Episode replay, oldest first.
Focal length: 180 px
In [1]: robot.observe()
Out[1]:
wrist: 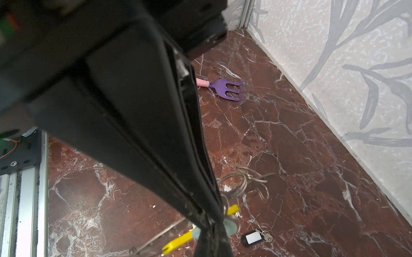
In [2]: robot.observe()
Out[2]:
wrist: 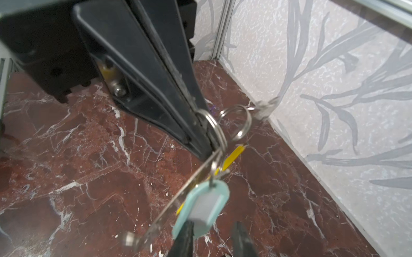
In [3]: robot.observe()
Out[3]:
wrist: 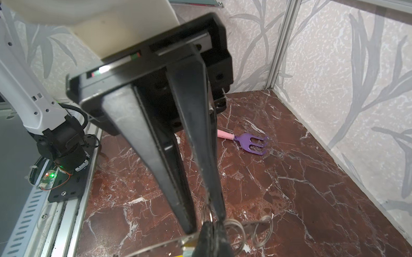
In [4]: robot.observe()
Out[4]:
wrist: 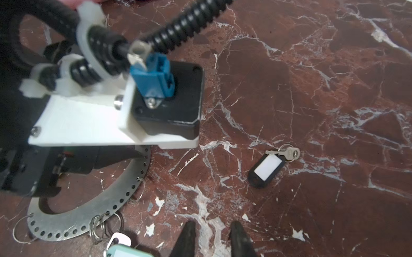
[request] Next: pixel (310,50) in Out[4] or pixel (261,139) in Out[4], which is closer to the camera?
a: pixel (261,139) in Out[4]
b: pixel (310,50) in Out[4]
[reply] a
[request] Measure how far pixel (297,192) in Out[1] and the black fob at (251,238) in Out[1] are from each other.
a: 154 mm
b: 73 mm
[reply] a
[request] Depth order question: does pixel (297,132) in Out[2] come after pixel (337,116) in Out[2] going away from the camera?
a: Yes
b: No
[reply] a
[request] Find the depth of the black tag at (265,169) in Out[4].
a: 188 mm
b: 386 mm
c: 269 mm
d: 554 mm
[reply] a
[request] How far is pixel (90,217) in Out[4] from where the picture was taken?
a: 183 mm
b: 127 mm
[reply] a
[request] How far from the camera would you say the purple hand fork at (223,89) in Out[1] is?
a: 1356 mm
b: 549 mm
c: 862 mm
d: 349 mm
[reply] b
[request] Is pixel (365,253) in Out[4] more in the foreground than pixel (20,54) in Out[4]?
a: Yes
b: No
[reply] b
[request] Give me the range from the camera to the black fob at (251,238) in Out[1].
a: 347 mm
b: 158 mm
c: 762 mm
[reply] a
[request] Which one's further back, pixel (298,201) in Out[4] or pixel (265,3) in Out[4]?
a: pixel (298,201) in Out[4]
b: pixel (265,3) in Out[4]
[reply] b
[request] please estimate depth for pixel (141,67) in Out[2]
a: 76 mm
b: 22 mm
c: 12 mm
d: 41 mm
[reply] a
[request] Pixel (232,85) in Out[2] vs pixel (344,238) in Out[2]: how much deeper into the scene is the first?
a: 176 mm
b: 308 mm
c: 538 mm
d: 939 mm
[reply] b
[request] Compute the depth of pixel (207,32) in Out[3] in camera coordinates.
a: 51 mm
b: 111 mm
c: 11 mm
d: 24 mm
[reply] b
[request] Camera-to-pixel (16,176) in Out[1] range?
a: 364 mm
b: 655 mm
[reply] a
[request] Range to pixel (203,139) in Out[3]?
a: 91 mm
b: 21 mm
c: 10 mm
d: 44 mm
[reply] a
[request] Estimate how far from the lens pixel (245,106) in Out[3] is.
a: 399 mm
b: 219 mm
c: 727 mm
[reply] c
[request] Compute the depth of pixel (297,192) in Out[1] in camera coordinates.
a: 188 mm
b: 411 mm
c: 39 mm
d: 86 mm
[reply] b
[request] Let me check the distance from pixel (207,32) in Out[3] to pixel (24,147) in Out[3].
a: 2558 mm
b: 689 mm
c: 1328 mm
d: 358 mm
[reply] b
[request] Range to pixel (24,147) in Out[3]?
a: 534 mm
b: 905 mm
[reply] a
